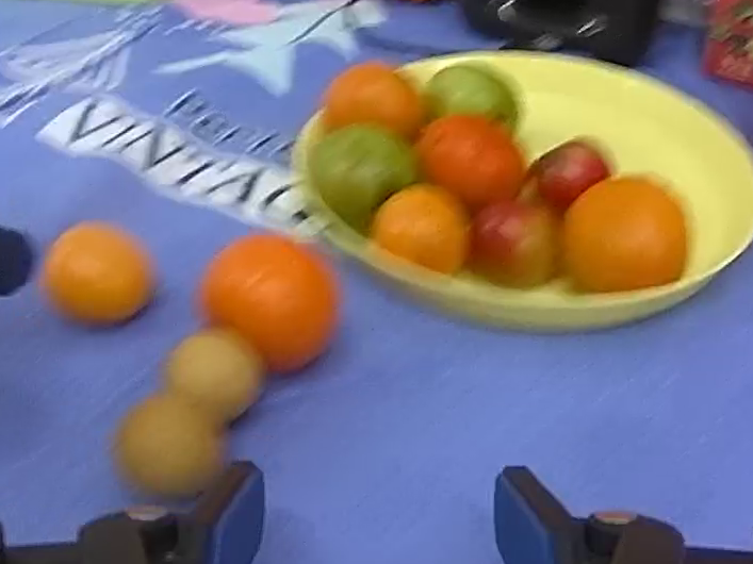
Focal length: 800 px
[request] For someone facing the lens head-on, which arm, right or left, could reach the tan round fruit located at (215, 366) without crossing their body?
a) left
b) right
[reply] b
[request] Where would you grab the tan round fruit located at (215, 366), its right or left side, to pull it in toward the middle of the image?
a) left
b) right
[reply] b
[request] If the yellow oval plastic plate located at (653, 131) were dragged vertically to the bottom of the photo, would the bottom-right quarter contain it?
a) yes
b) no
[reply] a
